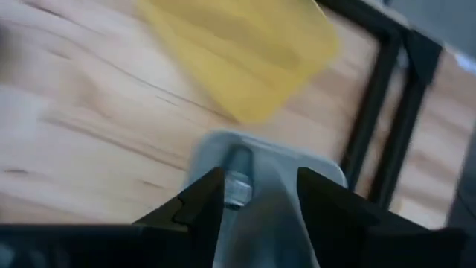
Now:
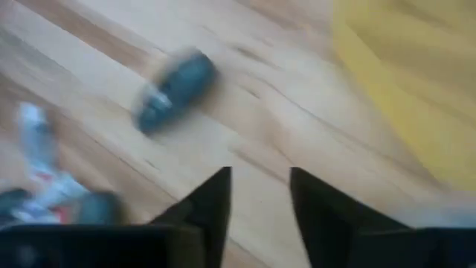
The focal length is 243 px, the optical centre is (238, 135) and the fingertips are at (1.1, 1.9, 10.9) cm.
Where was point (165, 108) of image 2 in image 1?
out of view
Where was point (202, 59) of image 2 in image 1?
out of view
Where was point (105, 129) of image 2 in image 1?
out of view
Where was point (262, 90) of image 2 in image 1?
[69, 49]
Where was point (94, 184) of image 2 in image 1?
out of view
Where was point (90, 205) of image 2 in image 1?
out of view
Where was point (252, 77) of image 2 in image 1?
[53, 34]
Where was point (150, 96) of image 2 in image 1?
out of view
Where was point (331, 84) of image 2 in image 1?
[141, 42]
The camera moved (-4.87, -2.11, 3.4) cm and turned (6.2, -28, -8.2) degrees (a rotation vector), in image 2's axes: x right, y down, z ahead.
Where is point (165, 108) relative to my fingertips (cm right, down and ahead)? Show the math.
In image 1: out of view, so can't triangulate
Estimated depth ≈ 25.0 cm
Right of the camera = (x − centre x) × depth / focal length = (165 − 238) × 25.0 / 243 = -7.5 cm
Down from the camera = (y − centre y) × depth / focal length = (108 − 135) × 25.0 / 243 = -2.8 cm
Offset = (right, down, depth) − fingertips = (-7.5, -2.8, 25.0) − (1.1, 1.9, 10.9) = (-8.6, -4.7, 14.1) cm
Would closing now pinch that exact spot? no
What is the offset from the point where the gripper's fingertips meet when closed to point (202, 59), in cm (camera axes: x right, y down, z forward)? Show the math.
In image 1: out of view, so can't triangulate
Estimated depth ≈ 24.0 cm
Right of the camera = (x − centre x) × depth / focal length = (202 − 238) × 24.0 / 243 = -3.6 cm
Down from the camera = (y − centre y) × depth / focal length = (59 − 135) × 24.0 / 243 = -7.5 cm
Offset = (right, down, depth) − fingertips = (-3.6, -7.5, 24.0) − (1.1, 1.9, 10.9) = (-4.7, -9.4, 13.1) cm
Would closing now pinch that exact spot? no
